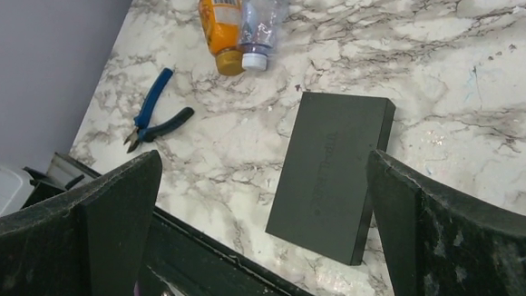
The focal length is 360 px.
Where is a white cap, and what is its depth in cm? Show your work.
Pixel: (253, 61)
Edge pixels: (242, 61), (267, 61)
Apparent size = 267 - 242 = 25 px
True size ≈ 3.2 cm
Depth = focal length · true size / apparent size = 360 · 3.2 / 25 = 46.1 cm
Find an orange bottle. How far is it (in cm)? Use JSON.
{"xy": [219, 5], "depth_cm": 49.0}
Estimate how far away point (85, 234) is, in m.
0.093
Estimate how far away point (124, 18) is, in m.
0.824
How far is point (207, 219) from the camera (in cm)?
45.8
